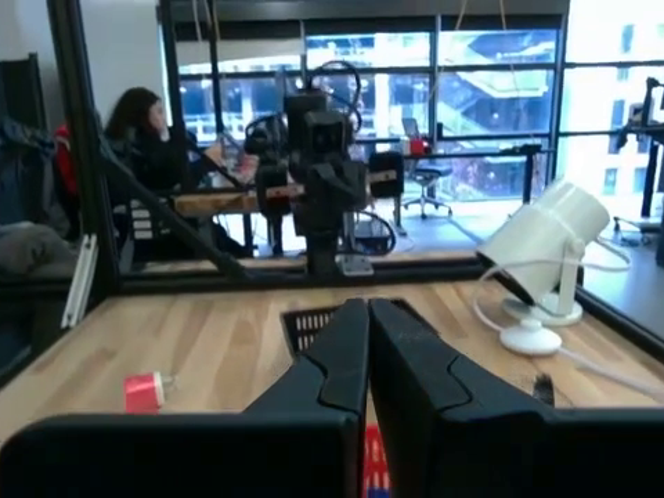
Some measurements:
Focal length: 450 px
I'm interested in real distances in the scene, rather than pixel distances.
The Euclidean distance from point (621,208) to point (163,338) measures 425.6 centimetres.
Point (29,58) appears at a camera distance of 331.3 centimetres.
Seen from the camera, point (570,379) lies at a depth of 46.9 centimetres.
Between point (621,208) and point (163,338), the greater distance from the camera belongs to point (621,208).
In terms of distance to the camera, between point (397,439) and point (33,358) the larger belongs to point (33,358).
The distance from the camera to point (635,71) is 408.1 centimetres.
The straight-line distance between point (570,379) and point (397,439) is 46.6 centimetres.
